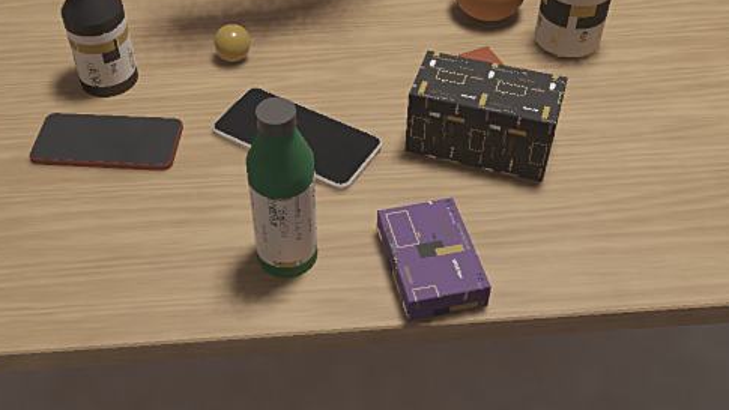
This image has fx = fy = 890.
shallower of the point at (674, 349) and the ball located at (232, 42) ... the ball located at (232, 42)
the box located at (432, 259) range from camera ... 74.8 centimetres
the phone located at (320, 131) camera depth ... 87.7 centimetres
